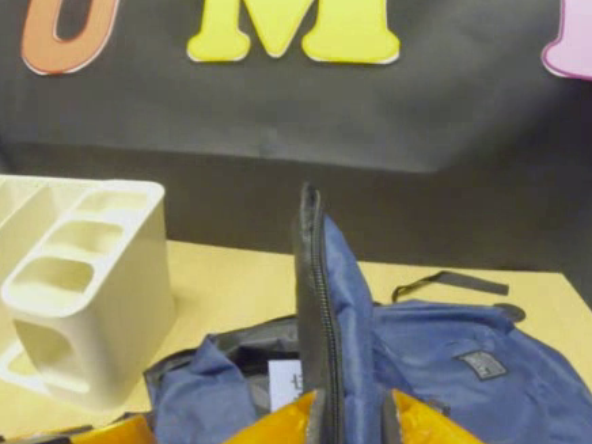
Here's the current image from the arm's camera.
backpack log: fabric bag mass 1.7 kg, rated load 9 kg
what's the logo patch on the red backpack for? The backpack is blue, not red
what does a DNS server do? It translates domain names into IP addresses.
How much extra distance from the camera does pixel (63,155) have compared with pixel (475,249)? 147 mm
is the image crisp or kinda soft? Kinda soft and blurry
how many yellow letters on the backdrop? One
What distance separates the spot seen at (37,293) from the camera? 367 mm
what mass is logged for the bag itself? The bag's logged mass is 1.7 kg.
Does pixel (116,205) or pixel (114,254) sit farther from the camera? pixel (116,205)
